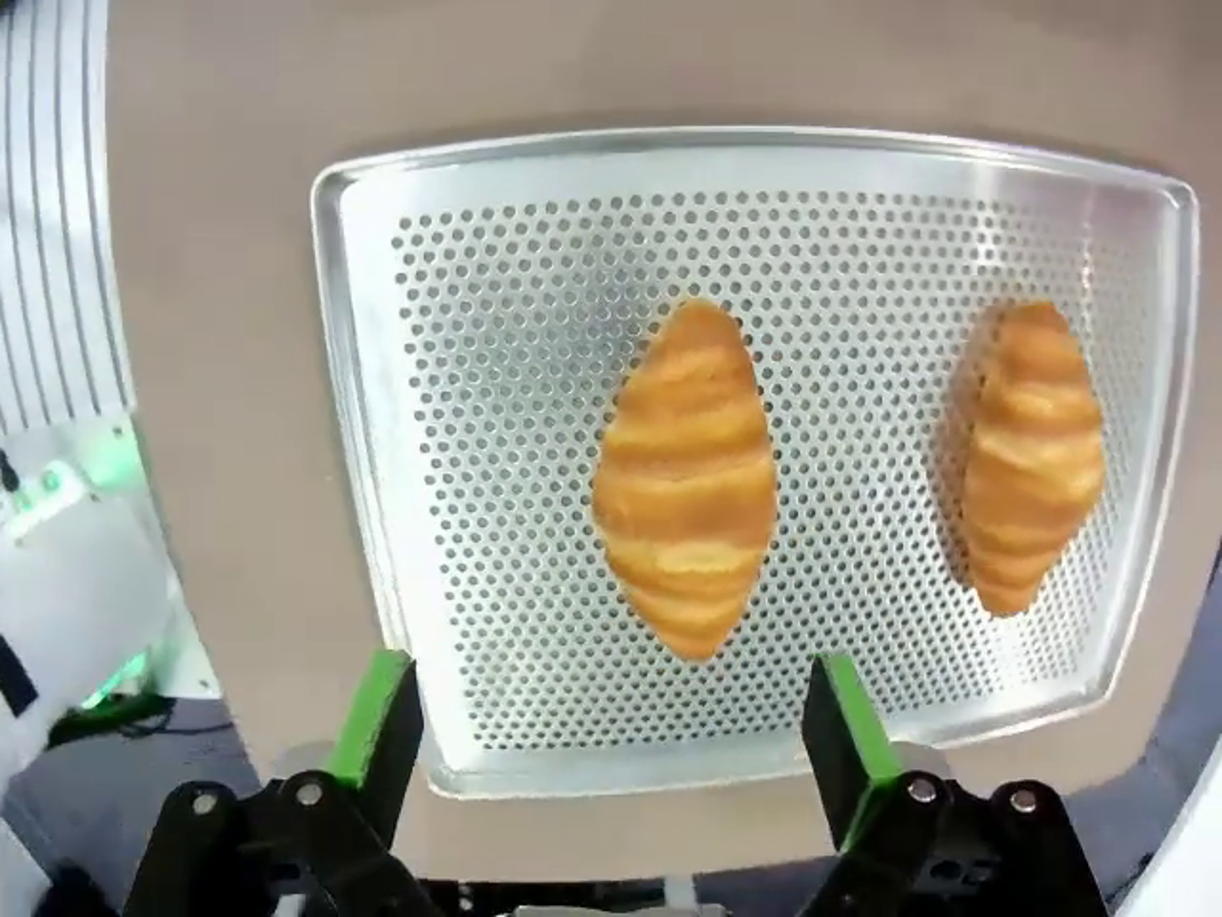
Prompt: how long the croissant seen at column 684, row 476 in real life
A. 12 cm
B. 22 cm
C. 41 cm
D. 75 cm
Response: A

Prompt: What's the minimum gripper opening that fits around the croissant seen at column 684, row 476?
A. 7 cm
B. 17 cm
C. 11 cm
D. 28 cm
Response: A

